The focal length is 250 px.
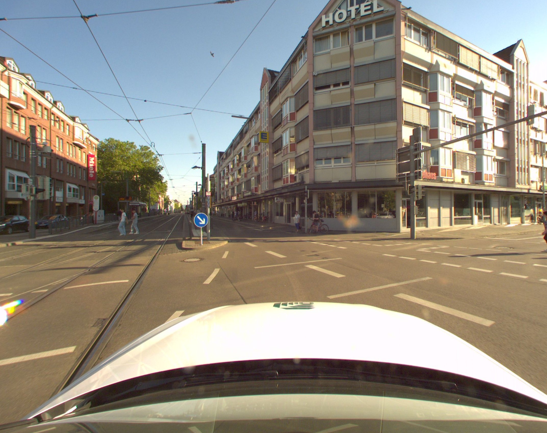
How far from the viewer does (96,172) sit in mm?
63300

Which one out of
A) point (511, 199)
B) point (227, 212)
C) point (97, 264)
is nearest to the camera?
point (97, 264)

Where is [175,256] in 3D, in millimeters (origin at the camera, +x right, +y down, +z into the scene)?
(-3274, 1299, 8612)

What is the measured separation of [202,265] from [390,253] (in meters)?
6.35

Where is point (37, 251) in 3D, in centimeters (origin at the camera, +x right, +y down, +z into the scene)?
(-933, 134, 1056)

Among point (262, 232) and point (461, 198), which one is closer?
point (262, 232)

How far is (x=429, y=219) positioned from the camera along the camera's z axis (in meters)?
19.1

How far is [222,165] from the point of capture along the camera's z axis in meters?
67.5

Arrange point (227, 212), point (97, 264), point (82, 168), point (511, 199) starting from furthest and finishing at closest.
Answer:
point (227, 212)
point (82, 168)
point (511, 199)
point (97, 264)

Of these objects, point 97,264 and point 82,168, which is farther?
point 82,168

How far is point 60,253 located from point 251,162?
33.0m

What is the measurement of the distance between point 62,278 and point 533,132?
1648 inches

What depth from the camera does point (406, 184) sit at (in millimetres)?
15025

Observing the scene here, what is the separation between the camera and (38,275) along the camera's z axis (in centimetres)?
638

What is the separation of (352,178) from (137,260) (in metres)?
15.3

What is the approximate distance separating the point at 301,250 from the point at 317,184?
1045 cm

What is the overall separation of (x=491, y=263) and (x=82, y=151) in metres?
62.1

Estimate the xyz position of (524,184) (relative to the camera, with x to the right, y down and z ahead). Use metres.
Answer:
(26.75, -3.34, 24.36)

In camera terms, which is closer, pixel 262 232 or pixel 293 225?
pixel 262 232

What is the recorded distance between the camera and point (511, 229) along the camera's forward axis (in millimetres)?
18160

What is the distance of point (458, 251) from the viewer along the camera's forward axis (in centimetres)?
894

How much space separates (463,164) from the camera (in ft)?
68.9

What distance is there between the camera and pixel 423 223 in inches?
746
